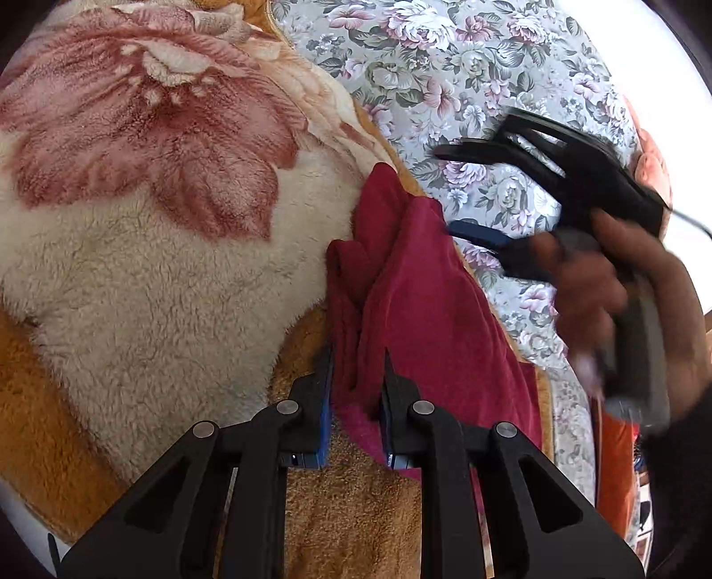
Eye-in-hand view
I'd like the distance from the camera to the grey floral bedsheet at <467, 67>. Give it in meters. 0.306 meters
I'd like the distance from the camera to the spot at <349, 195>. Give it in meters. 0.196 meters
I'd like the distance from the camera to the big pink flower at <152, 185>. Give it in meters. 0.077 meters
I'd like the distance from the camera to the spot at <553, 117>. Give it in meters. 0.322 meters
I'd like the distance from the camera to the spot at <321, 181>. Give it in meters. 0.174 meters
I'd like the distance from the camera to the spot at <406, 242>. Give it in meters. 0.163 meters
